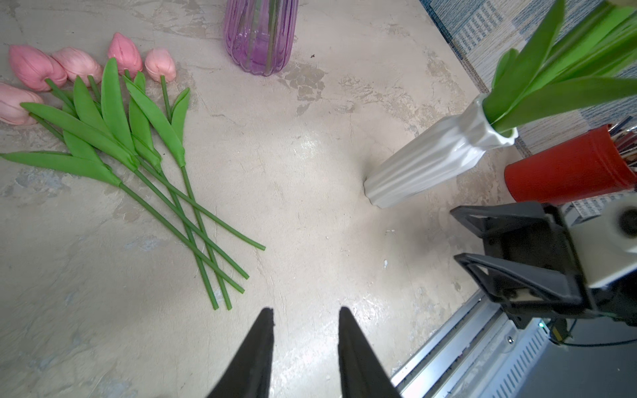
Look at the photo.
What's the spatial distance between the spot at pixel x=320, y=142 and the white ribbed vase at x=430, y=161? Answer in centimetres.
17.0 centimetres
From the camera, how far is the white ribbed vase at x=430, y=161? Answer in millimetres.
246 millimetres
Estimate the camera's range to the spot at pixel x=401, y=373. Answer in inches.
11.2 inches
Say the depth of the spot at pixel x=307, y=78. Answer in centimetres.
40.3 centimetres
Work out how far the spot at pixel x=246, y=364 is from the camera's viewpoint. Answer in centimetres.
6.1 centimetres
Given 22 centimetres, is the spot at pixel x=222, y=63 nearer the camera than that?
No
